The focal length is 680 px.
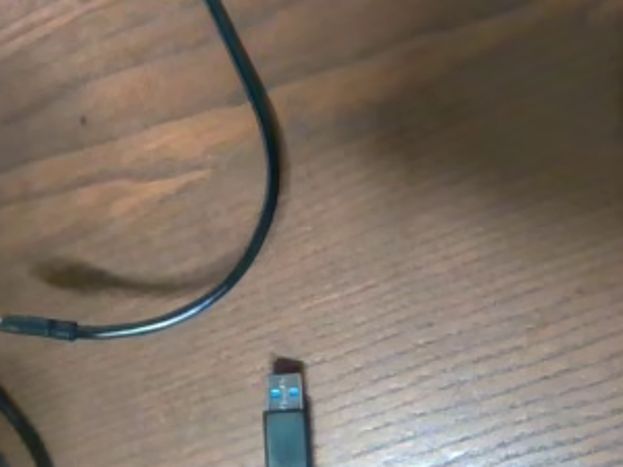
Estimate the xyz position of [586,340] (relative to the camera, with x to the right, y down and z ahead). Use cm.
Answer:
(8.6, 3.4, 20.7)

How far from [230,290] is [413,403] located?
75 mm

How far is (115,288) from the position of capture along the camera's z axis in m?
0.254

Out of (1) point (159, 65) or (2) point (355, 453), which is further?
(1) point (159, 65)

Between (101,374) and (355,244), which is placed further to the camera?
(101,374)

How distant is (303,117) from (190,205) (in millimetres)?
52

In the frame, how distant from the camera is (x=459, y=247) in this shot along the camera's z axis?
220mm

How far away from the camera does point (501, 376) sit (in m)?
0.213

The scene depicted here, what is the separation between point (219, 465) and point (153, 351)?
1.88 inches

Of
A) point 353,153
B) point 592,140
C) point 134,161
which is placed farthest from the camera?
point 134,161

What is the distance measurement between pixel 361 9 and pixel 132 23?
0.291ft

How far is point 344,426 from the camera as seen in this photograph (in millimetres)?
225

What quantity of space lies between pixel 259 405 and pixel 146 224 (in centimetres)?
7.8

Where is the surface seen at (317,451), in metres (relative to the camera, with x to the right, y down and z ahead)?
(0.002, 0.074, 0.227)

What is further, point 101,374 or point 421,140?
point 101,374

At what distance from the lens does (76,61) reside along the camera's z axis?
268 millimetres

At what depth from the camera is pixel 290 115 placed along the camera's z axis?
241 millimetres

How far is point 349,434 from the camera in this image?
0.225 meters

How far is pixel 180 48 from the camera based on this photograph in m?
0.256

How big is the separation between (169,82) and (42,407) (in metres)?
0.132

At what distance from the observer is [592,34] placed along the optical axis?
0.707 ft

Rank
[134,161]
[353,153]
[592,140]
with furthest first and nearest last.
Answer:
[134,161]
[353,153]
[592,140]

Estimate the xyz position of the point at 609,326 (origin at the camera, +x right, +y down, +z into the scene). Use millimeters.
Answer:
(93, 29, 205)
